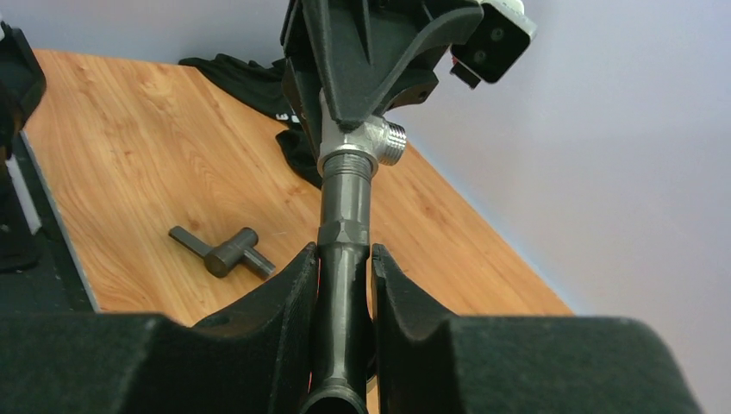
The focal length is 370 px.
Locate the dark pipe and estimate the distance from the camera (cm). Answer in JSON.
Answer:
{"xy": [345, 198], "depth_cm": 14.4}

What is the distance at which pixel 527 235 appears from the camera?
2.553ft

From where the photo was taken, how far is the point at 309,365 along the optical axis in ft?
0.378

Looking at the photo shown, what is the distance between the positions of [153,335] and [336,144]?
12.5 centimetres

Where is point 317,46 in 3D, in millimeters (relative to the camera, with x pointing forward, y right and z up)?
(163, -20, 70)

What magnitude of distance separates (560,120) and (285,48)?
66.2 cm

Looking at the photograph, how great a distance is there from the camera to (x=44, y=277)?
31.5cm

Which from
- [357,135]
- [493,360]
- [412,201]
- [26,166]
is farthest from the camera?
[412,201]

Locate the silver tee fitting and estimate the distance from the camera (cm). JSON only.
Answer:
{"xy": [362, 145], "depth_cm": 15.7}

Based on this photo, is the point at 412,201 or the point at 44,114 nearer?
the point at 44,114

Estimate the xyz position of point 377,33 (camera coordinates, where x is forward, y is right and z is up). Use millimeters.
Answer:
(178, 7, 83)

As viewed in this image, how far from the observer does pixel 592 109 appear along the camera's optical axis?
672 mm

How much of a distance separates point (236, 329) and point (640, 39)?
79.5 centimetres

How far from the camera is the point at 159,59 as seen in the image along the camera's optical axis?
658mm

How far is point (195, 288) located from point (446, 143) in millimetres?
651

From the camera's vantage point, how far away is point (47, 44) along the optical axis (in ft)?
1.770

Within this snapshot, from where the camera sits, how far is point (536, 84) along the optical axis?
72.5 centimetres

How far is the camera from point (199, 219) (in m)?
0.438

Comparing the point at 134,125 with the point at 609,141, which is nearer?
the point at 134,125
